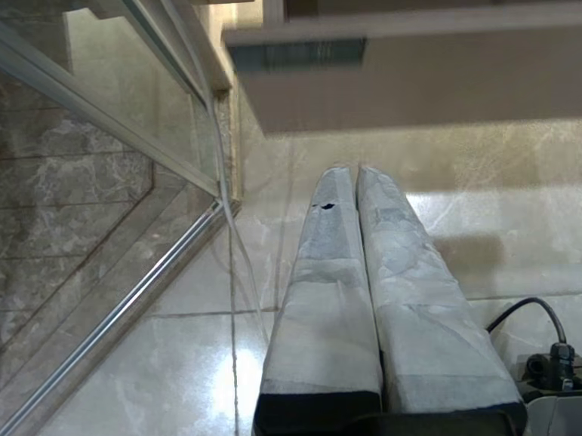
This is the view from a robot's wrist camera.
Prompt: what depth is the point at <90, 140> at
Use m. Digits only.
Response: 0.747

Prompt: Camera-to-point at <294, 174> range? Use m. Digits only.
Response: 0.763

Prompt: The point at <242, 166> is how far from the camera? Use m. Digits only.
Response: 0.766

